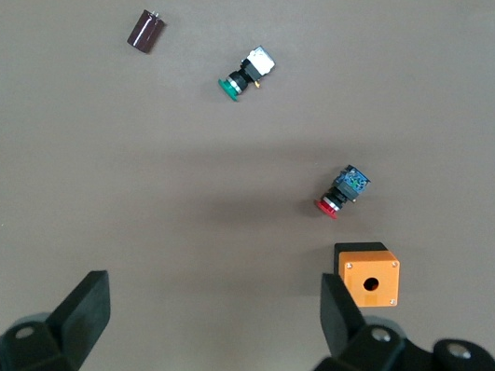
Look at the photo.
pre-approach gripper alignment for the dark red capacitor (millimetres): left: 118, then up: 178
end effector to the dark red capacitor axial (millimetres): 351
